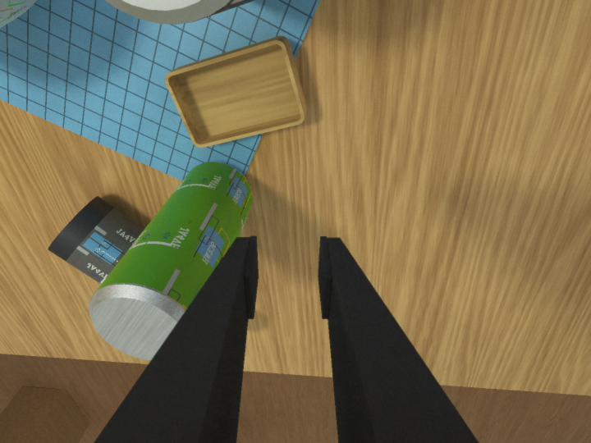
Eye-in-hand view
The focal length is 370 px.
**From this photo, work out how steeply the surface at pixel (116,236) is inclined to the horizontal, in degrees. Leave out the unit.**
70

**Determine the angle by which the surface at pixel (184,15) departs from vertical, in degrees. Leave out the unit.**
45

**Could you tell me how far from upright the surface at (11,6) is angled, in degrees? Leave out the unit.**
11

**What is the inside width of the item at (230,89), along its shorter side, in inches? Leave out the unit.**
1.8

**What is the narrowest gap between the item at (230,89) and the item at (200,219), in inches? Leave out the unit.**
0.6

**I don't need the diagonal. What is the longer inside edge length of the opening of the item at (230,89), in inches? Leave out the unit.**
2.9

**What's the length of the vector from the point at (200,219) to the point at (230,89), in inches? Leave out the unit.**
3.5

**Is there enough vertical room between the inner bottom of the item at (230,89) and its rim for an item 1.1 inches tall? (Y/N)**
N

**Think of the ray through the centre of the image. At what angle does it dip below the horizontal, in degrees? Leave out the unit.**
55

